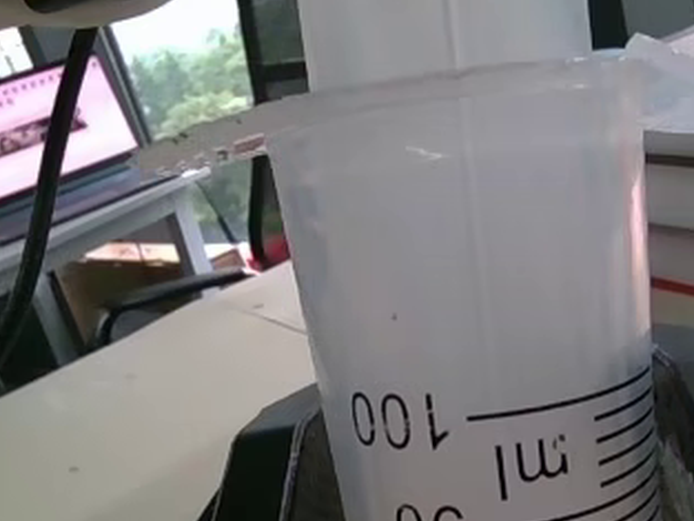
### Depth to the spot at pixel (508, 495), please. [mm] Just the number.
73

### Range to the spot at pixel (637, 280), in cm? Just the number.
8

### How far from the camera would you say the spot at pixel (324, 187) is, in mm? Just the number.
77

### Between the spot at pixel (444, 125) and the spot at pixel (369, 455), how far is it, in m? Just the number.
0.03

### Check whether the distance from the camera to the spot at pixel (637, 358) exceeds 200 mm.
no

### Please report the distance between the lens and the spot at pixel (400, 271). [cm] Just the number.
7

